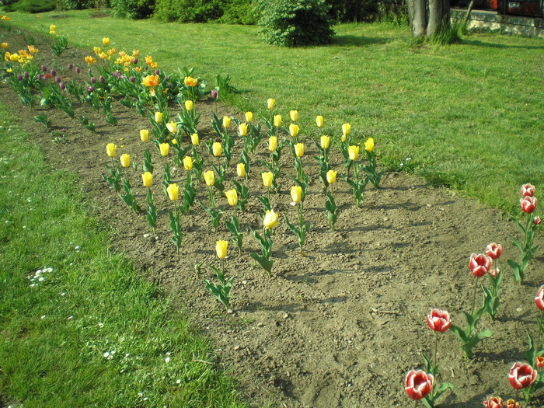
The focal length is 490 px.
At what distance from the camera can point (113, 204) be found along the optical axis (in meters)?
4.47

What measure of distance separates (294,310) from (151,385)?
96 cm

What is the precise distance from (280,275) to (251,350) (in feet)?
2.40

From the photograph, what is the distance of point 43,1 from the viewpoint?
26.3 m

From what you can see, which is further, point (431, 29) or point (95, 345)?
point (431, 29)

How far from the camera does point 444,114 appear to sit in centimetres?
625

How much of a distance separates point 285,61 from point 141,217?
21.0 ft

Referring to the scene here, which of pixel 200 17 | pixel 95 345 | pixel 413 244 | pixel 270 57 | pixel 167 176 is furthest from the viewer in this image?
pixel 200 17

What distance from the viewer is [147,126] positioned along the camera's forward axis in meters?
6.31

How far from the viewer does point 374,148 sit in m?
5.29

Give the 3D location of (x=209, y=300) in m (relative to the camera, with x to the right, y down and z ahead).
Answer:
(-0.41, 0.63, 3.21)

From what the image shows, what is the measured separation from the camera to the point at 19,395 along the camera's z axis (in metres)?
2.54

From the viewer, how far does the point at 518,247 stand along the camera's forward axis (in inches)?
128

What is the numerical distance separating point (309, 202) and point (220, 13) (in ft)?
47.0

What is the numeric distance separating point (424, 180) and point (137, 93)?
4229mm

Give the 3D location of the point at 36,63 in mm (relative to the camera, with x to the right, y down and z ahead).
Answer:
(-4829, -2890, 10156)

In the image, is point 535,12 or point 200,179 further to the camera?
point 535,12

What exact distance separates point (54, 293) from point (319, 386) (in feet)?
6.22

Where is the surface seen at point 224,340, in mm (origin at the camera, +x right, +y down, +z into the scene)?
(-273, 790, 2873)

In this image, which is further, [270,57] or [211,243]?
[270,57]

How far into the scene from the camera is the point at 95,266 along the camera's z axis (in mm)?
3541

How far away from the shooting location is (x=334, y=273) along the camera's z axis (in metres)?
3.39

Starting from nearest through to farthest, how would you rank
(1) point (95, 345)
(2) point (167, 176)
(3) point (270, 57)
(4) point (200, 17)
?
(1) point (95, 345), (2) point (167, 176), (3) point (270, 57), (4) point (200, 17)
